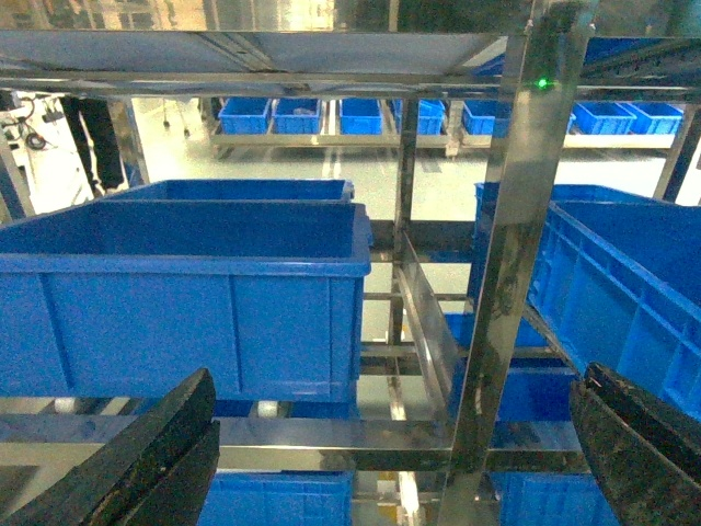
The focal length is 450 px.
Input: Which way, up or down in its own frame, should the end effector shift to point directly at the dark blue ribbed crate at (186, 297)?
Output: down
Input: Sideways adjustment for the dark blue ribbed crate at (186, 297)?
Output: left: 7.2 inches
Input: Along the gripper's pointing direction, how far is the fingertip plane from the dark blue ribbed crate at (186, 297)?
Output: about 11.9 inches
